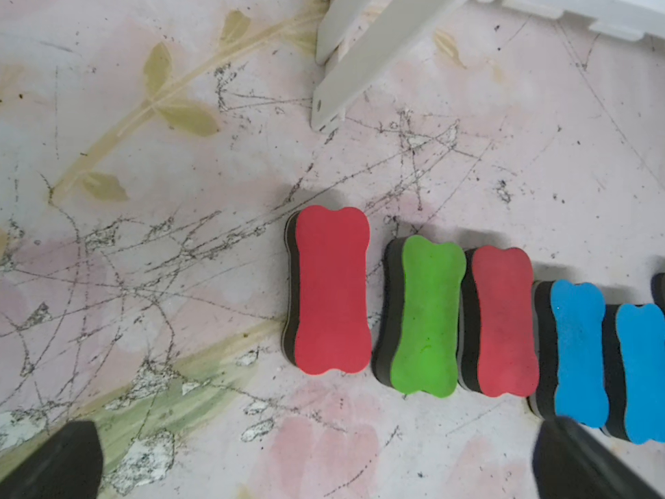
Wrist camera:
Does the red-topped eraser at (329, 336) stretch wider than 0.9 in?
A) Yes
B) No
A) Yes
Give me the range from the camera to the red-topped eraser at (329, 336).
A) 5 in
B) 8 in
B) 8 in
